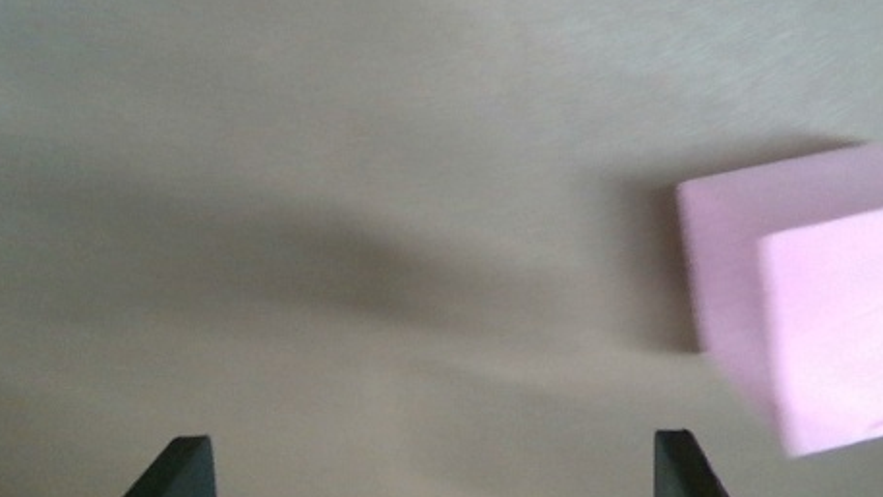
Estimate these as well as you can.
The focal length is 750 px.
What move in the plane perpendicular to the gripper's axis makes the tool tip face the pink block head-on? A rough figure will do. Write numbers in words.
ten centimetres to the right and three centimetres up
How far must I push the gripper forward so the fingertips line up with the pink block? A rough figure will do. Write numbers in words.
two centimetres
